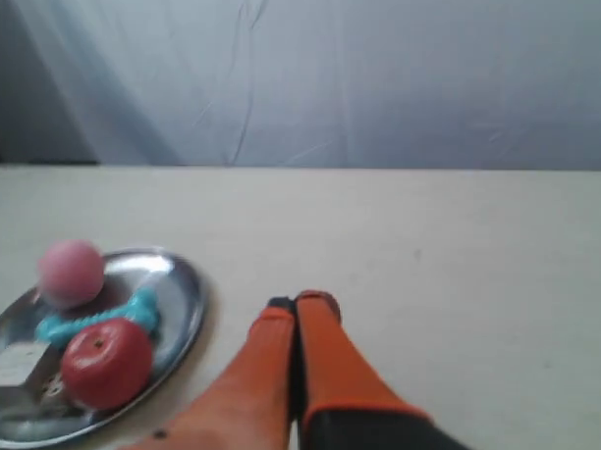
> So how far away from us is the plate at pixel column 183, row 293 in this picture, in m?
0.59
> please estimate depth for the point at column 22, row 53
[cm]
96
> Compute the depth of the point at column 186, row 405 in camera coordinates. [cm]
47
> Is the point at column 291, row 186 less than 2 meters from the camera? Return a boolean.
true
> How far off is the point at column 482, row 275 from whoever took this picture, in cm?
53
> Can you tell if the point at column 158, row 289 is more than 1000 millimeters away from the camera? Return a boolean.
false
